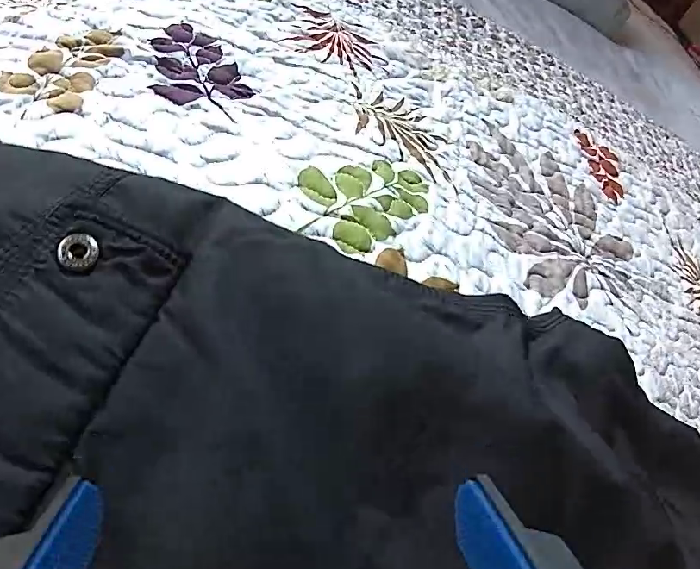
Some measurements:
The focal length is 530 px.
So how far away from us is the floral quilt at pixel (190, 41) in this picture, in meters? A rough figure will do. Return JSON.
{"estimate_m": 0.31}
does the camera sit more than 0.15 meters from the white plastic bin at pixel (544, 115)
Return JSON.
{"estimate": null}
Estimate the distance between the camera and the spot at pixel (346, 399). Answer in meters. A rough figure will do. Return JSON.
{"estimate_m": 0.15}
Depth of the spot at pixel (312, 334) from the viewer, in meters? A rough figure will do. Return JSON.
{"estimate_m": 0.15}
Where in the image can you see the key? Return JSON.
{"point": null}
